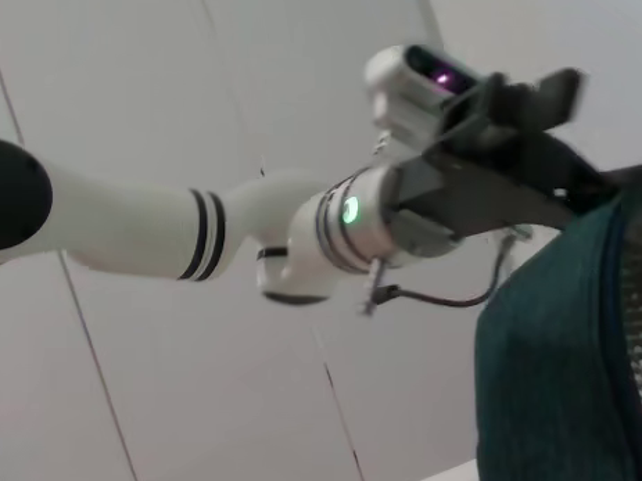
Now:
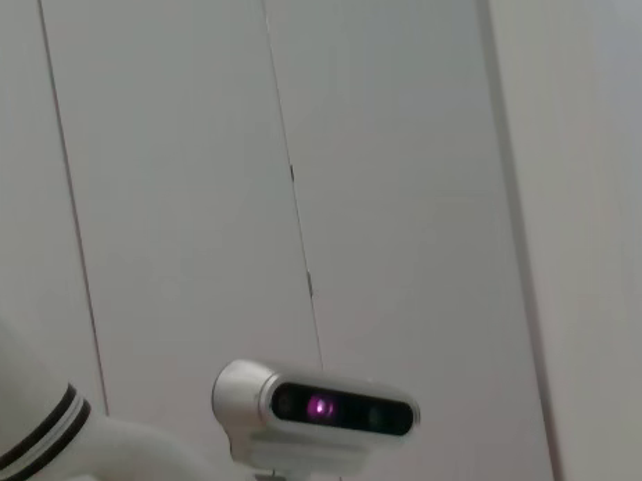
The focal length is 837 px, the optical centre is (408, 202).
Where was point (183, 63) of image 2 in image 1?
[140, 71]
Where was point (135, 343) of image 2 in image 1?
[133, 349]
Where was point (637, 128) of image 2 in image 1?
[585, 59]
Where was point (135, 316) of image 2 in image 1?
[129, 324]
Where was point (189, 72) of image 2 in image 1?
[146, 80]
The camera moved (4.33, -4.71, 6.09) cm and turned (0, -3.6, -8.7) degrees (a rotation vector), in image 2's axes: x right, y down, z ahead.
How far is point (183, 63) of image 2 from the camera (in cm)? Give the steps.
Same point in image 1: (140, 71)
Lens distortion: small
Without the rotation = (140, 71) rotated by (0, 3.6, 8.7) degrees = (219, 39)
Shift in x = 219 - 183 = 36 px
Pixels from centre = 219 - 408 = -189 px
Depth = (focal length × move right - pixels from centre × move ahead) / shift = (837 × 4.33 - (-189) × 6.09) / 36 = (3624.21 - (-1151.01)) / 36 = 4775.22 / 36 = 132.6 cm
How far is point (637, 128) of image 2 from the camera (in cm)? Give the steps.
Same point in image 1: (585, 59)
Lens distortion: small
Without the rotation = (585, 59) rotated by (0, 3.6, 8.7) degrees = (661, 90)
Shift in y = 90 - 128 = -38 px
Pixels from centre = 90 - 202 = -112 px
Depth = (focal length × move down - pixels from centre × move ahead) / shift = (837 × (-4.71) - (-112) × 6.09) / (-38) = (-3942.27 - (-682.08)) / (-38) = -3260.19 / (-38) = 85.8 cm
